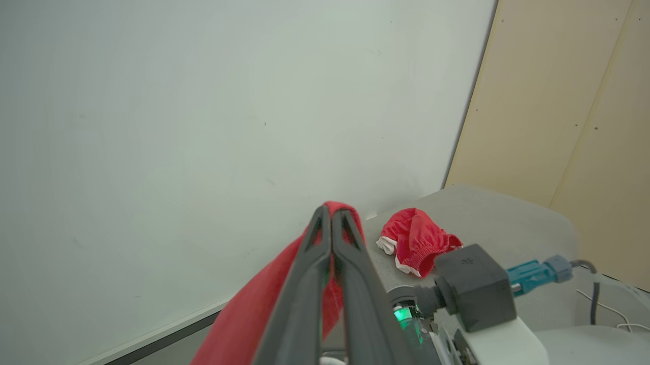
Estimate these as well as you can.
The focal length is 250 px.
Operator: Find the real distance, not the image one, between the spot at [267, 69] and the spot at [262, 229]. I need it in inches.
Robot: 17.7
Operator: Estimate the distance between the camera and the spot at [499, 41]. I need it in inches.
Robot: 46.8
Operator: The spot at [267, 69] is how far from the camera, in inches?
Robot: 24.0
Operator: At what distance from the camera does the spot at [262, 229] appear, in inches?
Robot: 30.1
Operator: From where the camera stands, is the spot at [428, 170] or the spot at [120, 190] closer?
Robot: spot at [120, 190]
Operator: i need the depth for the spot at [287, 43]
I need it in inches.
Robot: 24.5
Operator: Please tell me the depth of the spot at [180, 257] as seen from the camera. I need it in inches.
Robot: 24.0
